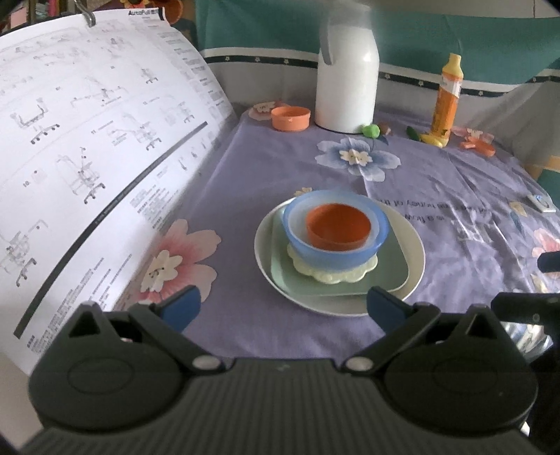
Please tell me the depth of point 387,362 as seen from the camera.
around 2.4 in
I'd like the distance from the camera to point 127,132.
around 13.8 in
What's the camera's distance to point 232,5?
around 21.3 in
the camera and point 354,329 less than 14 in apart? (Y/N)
Y
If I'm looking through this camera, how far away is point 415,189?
around 15.3 in
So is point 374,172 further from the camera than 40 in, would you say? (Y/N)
N
